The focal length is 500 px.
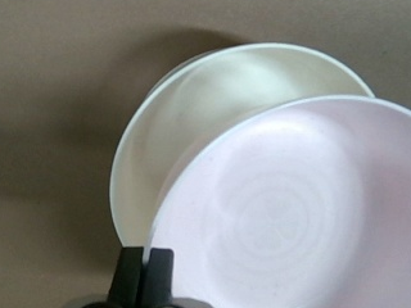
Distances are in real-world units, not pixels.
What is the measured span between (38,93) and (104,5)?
0.05 m

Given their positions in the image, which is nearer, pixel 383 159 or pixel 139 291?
pixel 139 291

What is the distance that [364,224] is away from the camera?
7.25 inches

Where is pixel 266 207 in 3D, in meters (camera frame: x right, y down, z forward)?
(0.022, 0.019, 0.185)

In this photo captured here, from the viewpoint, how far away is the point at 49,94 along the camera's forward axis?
214 mm

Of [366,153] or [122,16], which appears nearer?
[366,153]

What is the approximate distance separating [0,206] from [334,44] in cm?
17.3

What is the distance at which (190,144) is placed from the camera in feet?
0.70

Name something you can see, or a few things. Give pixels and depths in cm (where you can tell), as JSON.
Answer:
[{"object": "pink bowl", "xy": [326, 234], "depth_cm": 18.8}, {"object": "white bowl", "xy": [206, 118]}]

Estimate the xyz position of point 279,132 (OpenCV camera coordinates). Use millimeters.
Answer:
(26, -8, 176)

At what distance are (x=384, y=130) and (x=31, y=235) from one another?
167mm

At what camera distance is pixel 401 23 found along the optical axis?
23.6 centimetres

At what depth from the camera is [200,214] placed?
182 millimetres

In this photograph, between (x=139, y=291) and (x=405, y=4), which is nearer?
(x=139, y=291)

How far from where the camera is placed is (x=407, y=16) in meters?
0.23

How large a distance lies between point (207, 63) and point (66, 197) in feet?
0.30

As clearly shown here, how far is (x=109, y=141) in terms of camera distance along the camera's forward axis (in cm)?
22.8

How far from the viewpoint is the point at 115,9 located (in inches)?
8.09
